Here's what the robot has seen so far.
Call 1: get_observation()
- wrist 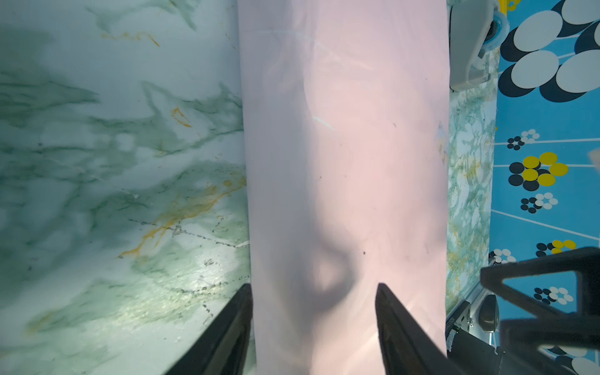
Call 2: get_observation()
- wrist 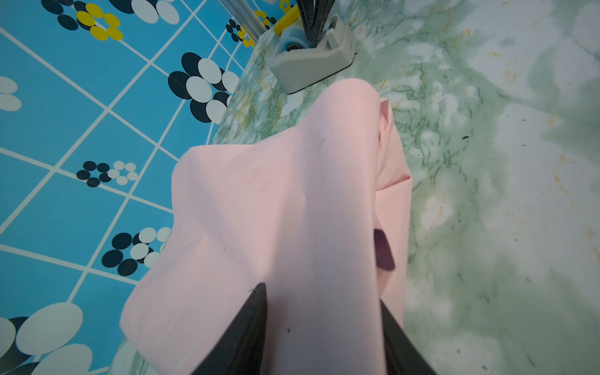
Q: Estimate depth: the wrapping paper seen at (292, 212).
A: The distance from the camera to the wrapping paper seen at (292, 212) is 11.0 centimeters.
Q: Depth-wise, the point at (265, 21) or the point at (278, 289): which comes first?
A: Comparing how far the point at (265, 21) and the point at (278, 289) are from the camera, the nearer is the point at (278, 289).
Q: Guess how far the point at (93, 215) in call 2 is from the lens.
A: The estimated depth of the point at (93, 215) in call 2 from the camera is 32.2 centimeters.
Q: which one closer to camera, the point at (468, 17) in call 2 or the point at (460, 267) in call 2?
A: Of the two, the point at (468, 17) in call 2 and the point at (460, 267) in call 2, the one nearest the camera is the point at (460, 267) in call 2.
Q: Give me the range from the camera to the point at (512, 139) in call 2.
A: The depth of the point at (512, 139) in call 2 is 13.4 centimeters.
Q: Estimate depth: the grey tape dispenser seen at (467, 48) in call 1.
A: Seen from the camera, the grey tape dispenser seen at (467, 48) in call 1 lies at a depth of 31.5 centimeters.
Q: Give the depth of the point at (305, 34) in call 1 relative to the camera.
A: From where the picture was taken, the point at (305, 34) in call 1 is about 8.5 centimeters away.
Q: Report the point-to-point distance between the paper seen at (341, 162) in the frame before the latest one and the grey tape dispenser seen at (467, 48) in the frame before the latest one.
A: The segment joining the paper seen at (341, 162) in the frame before the latest one and the grey tape dispenser seen at (467, 48) in the frame before the latest one has a length of 35.9 centimeters.
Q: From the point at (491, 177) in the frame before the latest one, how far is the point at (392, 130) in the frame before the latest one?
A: The segment joining the point at (491, 177) in the frame before the latest one and the point at (392, 130) in the frame before the latest one has a length of 59.2 centimeters.
